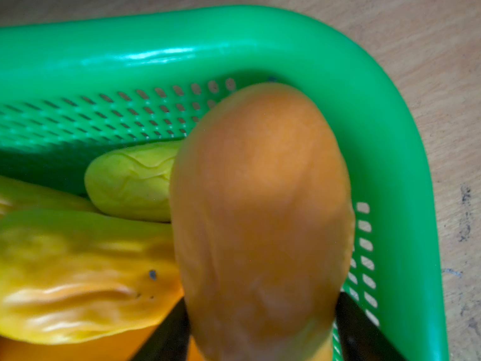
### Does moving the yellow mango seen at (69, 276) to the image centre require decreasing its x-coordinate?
no

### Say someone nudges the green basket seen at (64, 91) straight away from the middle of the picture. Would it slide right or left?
left

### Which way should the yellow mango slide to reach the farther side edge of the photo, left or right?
right

